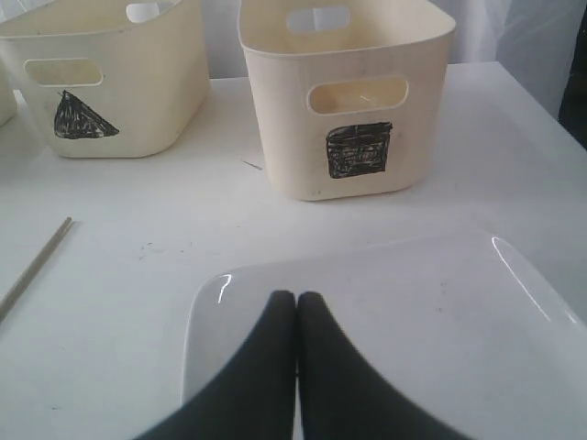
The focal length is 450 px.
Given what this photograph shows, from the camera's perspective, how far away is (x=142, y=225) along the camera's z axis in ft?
1.44

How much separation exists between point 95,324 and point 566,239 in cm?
37.7

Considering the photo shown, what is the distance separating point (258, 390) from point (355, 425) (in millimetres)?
17

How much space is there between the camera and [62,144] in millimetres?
535

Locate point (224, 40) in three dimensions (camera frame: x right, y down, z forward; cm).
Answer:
(-11.1, -26.4, 74.2)

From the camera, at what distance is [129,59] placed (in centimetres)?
45.0

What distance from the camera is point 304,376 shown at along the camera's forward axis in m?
0.09

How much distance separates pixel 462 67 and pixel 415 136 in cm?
39.3

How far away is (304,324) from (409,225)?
32.2cm

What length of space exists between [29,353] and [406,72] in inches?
13.24

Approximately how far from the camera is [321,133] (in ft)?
1.21

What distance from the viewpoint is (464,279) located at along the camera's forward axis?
34.6 centimetres

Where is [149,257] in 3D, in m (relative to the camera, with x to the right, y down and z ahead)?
(-0.126, 0.049, 0.400)

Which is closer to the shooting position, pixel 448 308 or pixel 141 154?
pixel 448 308

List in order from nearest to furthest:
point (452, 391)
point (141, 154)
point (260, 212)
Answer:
point (452, 391), point (260, 212), point (141, 154)

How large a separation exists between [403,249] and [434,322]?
2.68 inches

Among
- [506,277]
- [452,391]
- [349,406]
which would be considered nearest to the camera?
[349,406]

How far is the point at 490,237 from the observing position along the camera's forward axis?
36.7cm

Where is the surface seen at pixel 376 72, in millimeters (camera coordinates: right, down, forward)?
(60, -93, 325)

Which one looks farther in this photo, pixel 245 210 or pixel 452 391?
pixel 245 210

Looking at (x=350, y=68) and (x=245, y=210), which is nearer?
(x=350, y=68)

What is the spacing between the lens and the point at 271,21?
1.673 ft

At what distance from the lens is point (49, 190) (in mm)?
507
